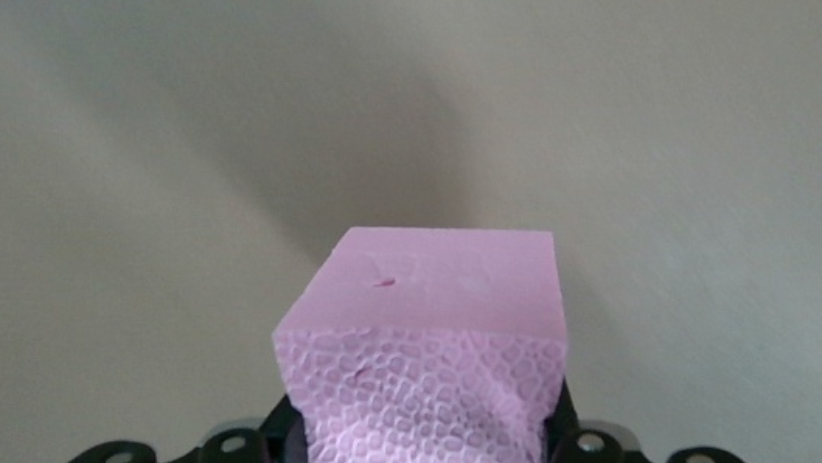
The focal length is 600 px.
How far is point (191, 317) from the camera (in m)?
0.258
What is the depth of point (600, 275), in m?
0.248
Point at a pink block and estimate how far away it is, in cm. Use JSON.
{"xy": [423, 341], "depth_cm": 11.9}
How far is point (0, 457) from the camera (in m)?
0.275
